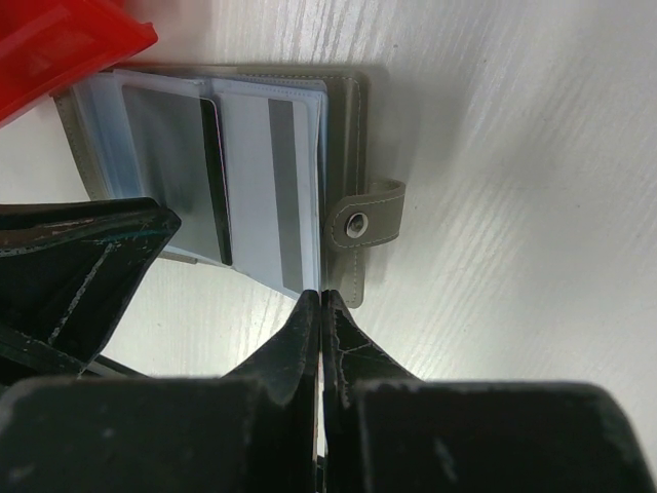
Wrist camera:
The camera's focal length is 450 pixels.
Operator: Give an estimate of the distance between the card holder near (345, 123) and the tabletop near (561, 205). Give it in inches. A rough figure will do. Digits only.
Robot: 4
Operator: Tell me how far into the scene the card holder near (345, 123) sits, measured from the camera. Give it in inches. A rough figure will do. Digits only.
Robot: 7
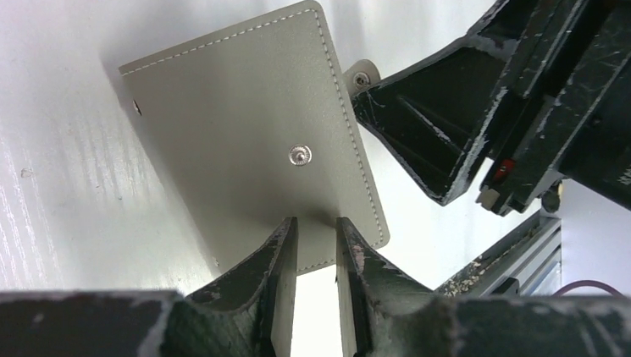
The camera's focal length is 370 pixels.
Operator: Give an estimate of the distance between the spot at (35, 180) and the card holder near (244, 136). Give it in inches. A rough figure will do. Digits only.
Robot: 3
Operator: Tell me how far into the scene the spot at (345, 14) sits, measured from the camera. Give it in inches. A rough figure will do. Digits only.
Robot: 9
